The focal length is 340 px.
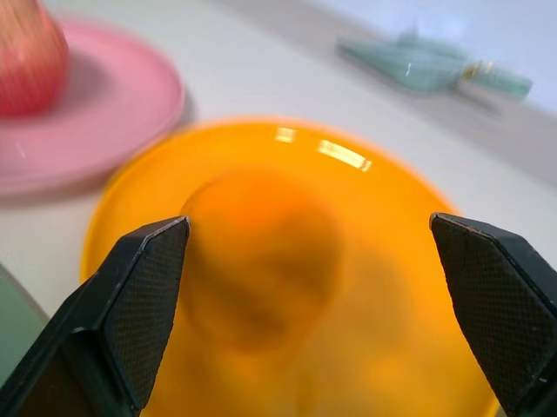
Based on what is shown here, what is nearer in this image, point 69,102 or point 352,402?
point 352,402

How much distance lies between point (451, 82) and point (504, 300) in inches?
16.82

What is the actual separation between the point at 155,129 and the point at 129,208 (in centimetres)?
7.0

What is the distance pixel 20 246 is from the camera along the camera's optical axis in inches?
5.88

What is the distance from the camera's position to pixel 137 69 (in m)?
0.26

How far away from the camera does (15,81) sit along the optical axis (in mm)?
186

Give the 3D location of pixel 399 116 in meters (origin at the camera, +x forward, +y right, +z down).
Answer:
(0.328, 0.119, -0.087)

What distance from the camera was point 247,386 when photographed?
122 mm

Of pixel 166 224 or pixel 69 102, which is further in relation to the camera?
pixel 69 102

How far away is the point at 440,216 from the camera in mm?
96

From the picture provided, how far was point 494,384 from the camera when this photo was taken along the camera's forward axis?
72mm

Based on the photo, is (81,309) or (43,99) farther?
(43,99)

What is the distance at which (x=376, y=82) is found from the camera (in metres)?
0.38

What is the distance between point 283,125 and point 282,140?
1.1 cm

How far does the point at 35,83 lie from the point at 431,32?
1.523 feet

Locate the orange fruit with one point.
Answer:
(262, 253)

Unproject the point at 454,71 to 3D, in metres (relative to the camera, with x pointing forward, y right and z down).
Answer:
(0.413, 0.219, -0.166)

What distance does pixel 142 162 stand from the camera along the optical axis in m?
0.18
